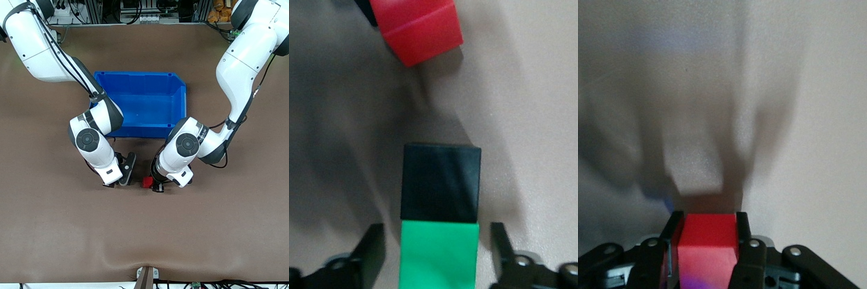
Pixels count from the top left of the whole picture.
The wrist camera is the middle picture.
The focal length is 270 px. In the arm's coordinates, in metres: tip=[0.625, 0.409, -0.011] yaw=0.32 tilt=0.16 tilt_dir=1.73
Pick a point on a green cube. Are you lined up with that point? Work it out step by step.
Green cube: at (439, 261)
Spot straight below the gripper: (437, 234)
Error right in the image ≈ 0.003 m
Error up in the image ≈ 0.004 m
Image right, in the arm's axes = (cos(yaw), sin(yaw)) = (cos(0.32), sin(0.32)) = (0.949, 0.315)
Image up, in the arm's axes = (-sin(yaw), cos(yaw)) = (-0.315, 0.949)
Move = error right * image right + error up * image up = 0.003 * (0.949, 0.315) + 0.004 * (-0.315, 0.949) = (0.002, 0.005) m
Target = tip + move = (0.625, 0.409) + (0.002, 0.005) = (0.627, 0.414) m
Length of the move = sqrt(0.002^2 + 0.005^2) = 0.005 m
Lined up (within 0.02 m)? 0.005 < 0.02, so yes
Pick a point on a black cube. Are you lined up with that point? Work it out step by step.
Black cube: at (440, 181)
Spot straight below the gripper: (437, 234)
Error right in the image ≈ 0.003 m
Error up in the image ≈ 0.039 m
Image right, in the arm's axes = (cos(yaw), sin(yaw)) = (cos(0.32), sin(0.32)) = (0.949, 0.315)
Image up, in the arm's axes = (-sin(yaw), cos(yaw)) = (-0.315, 0.949)
Move = error right * image right + error up * image up = 0.003 * (0.949, 0.315) + 0.039 * (-0.315, 0.949) = (-0.009, 0.038) m
Target = tip + move = (0.625, 0.409) + (-0.009, 0.038) = (0.616, 0.447) m
Length of the move = sqrt((-0.009)^2 + 0.038^2) = 0.039 m
Lined up (within 0.02 m)? 0.039 >= 0.02, so no
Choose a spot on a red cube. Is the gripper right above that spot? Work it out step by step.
Red cube: at (413, 11)
Spot straight below the gripper: (437, 234)
Error right in the image ≈ -0.007 m
Error up in the image ≈ 0.112 m
Image right, in the arm's axes = (cos(yaw), sin(yaw)) = (cos(0.32), sin(0.32)) = (0.949, 0.315)
Image up, in the arm's axes = (-sin(yaw), cos(yaw)) = (-0.315, 0.949)
Move = error right * image right + error up * image up = -0.007 * (0.949, 0.315) + 0.112 * (-0.315, 0.949) = (-0.042, 0.104) m
Target = tip + move = (0.625, 0.409) + (-0.042, 0.104) = (0.583, 0.513) m
Length of the move = sqrt((-0.042)^2 + 0.104^2) = 0.112 m
Lined up (within 0.02 m)? 0.112 >= 0.02, so no
